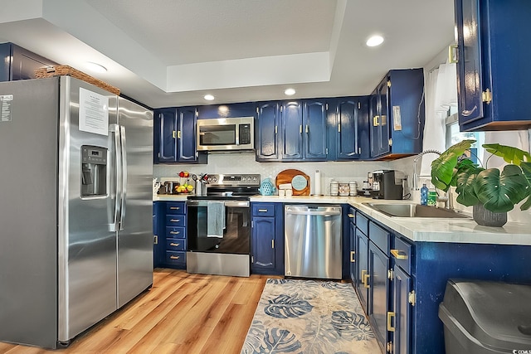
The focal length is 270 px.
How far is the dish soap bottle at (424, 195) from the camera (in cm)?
219.4
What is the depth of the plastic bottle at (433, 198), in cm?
211.3
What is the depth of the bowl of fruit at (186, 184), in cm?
386.5
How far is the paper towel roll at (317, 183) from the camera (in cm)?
359.0
